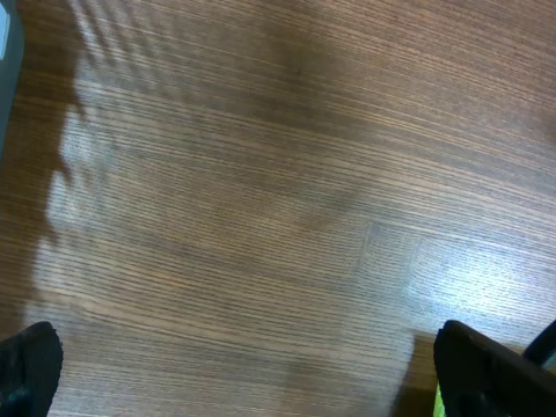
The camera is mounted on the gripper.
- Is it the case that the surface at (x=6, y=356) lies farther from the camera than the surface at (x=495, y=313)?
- no
